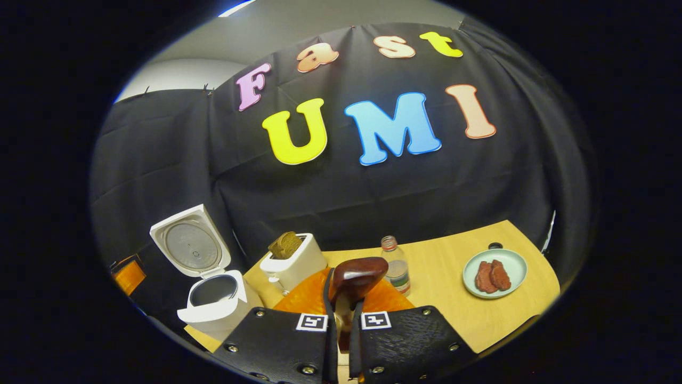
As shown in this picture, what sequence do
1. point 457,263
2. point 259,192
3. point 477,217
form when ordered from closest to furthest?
point 457,263 → point 477,217 → point 259,192

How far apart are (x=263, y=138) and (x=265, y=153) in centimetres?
9.1

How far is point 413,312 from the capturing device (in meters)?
0.062

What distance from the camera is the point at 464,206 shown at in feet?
1.962

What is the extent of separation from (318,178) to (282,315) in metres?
0.680

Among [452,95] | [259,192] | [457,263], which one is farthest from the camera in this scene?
[259,192]

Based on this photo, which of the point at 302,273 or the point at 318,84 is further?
the point at 318,84

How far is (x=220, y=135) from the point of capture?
0.715 meters

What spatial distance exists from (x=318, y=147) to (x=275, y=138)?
8.90 inches

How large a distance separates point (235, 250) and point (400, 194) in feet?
3.191

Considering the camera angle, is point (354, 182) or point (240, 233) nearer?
point (354, 182)

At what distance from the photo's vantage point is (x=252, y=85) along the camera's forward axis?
0.662m

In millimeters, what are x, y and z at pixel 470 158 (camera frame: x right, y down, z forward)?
(527, -172, 549)

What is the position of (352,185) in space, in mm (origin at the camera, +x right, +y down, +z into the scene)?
(41, -44, 697)

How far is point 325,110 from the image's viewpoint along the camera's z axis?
65.5 cm

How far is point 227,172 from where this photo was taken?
2.582 feet

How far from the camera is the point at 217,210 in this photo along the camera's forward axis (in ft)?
2.551

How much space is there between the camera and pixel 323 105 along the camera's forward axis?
652 millimetres

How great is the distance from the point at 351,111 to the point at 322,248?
2.369 feet

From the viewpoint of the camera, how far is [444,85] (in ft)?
1.645

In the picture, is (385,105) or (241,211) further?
(241,211)

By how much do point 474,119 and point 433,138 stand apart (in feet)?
0.817

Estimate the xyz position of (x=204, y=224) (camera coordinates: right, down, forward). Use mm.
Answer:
(-392, 94, 363)
